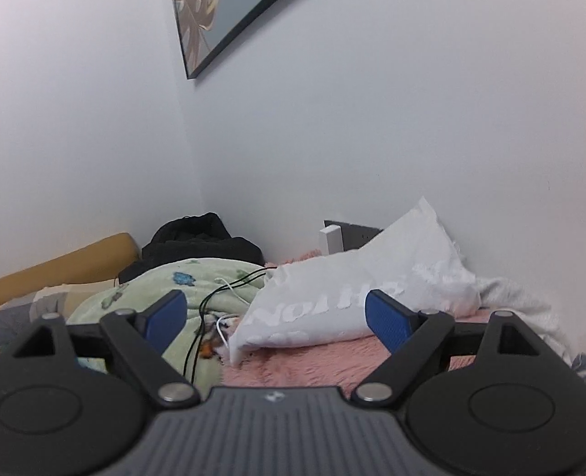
Looking at this photo, is the point at <492, 224> farther from the camera than the point at <114, 38>? nope
The point at <520, 156> is how far from the point at <63, 27>? (Unit: centimeters) No need to be exact. Measured in 3D, the distance from the point at <63, 27> to the point at <520, 156> is 169 centimetres.
What is the distance between the point at <492, 224> and the point at <219, 169>, measured point to point? (Unit: centimeters) No need to be exact. The estimated distance from the point at <219, 169> to the point at <492, 224> is 98 centimetres.
What's the distance from my viewpoint to the point at <43, 244>? (Unit: centimeters) No need to be exact. In camera coordinates, the point at <43, 244> has a depth of 116 centimetres.
